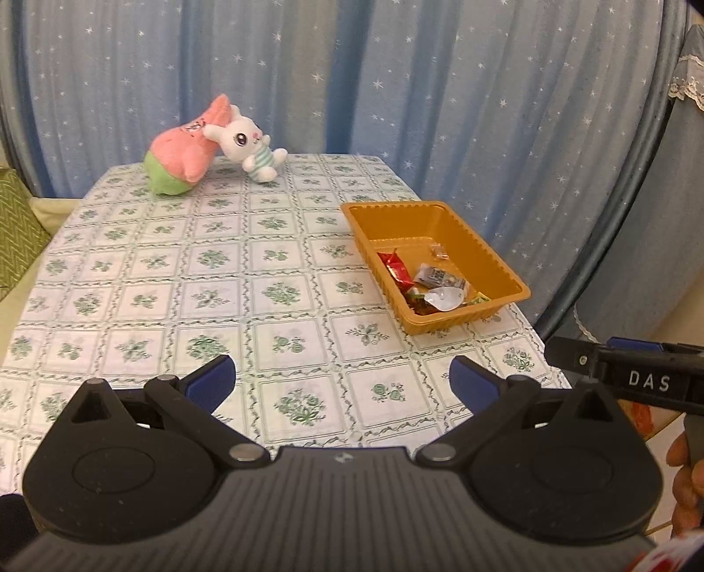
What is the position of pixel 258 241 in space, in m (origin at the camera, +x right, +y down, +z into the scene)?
(-0.139, -0.060, 0.524)

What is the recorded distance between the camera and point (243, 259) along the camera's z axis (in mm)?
493

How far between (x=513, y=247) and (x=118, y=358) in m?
1.351

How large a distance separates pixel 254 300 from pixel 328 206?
0.936ft

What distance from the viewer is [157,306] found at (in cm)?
39.6

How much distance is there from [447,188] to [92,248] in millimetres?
999

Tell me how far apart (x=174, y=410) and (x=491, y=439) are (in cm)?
7.9

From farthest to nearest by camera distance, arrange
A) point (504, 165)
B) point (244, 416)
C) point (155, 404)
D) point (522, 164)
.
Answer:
point (522, 164) → point (504, 165) → point (244, 416) → point (155, 404)

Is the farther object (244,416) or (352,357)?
(352,357)

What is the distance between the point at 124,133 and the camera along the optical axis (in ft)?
2.729

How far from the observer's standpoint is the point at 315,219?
596 mm

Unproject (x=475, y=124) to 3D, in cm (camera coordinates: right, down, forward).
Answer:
(40.3, -46.9, 87.0)

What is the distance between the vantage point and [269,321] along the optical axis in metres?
0.408

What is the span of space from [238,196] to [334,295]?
323 mm

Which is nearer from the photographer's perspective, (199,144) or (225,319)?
(225,319)

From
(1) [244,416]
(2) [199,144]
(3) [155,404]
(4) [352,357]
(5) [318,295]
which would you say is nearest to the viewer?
(3) [155,404]

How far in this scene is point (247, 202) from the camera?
61.5 centimetres

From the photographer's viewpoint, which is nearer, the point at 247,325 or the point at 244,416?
the point at 244,416

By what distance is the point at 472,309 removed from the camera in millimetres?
379

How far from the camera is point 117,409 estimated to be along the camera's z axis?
0.217ft

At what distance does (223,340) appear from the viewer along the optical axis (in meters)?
0.376

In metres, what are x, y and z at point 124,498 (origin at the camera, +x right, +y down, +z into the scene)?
(-0.039, 0.039, 0.039)

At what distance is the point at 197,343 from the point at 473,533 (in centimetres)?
38.3
